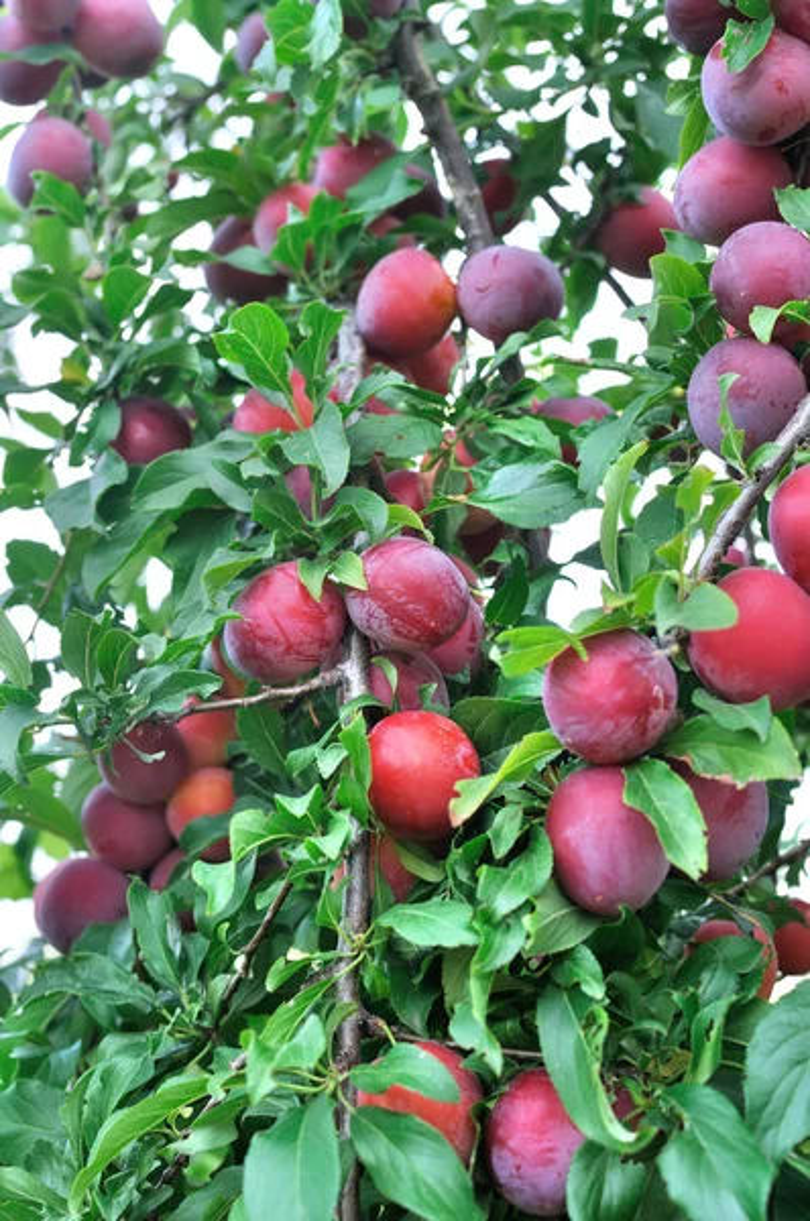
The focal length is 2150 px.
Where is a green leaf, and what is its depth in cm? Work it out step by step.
Location: (581, 1075)
Edges: (542, 994), (621, 1152)
Apparent span = √((621 − 542)² + (1152 − 994)²) = 177 px
Real span ≈ 5.8 cm
Distance = focal length × real span ÷ apparent span = 2150 × 5.8 ÷ 177 = 70.5 cm
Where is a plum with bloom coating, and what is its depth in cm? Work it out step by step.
Location: (418, 772)
Edges: (412, 837), (426, 713)
Apparent span = √((426 − 412)² + (837 − 713)²) = 125 px
Real span ≈ 4.7 cm
Distance = focal length × real span ÷ apparent span = 2150 × 4.7 ÷ 125 = 80.8 cm
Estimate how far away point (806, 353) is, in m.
0.850
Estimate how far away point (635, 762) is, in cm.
74.6
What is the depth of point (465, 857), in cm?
77.8
